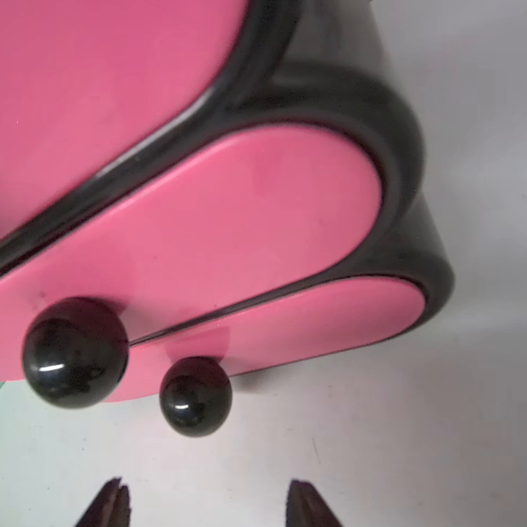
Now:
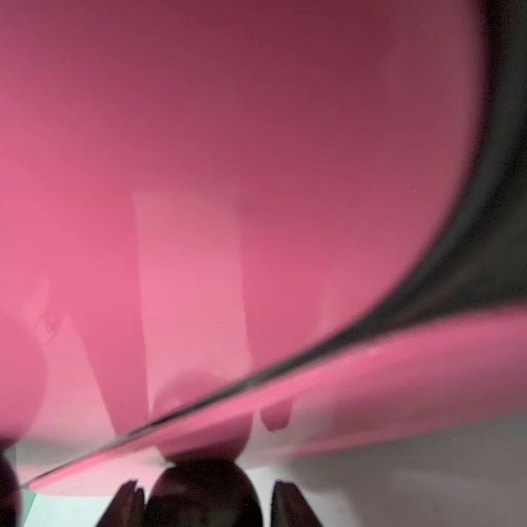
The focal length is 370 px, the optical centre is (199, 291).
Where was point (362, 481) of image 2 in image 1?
[290, 378]
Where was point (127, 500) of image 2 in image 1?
on the gripper
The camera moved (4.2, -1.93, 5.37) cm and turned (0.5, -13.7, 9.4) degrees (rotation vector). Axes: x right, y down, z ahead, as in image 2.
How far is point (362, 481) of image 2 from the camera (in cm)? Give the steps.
In image 1: (290, 378)
Lens distortion: small, but non-square pixels can throw off triangulation
Depth ≈ 9.9 cm
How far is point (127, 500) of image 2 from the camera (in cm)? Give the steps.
In image 1: it moves with the camera, so can't triangulate
Depth ≈ 8.6 cm
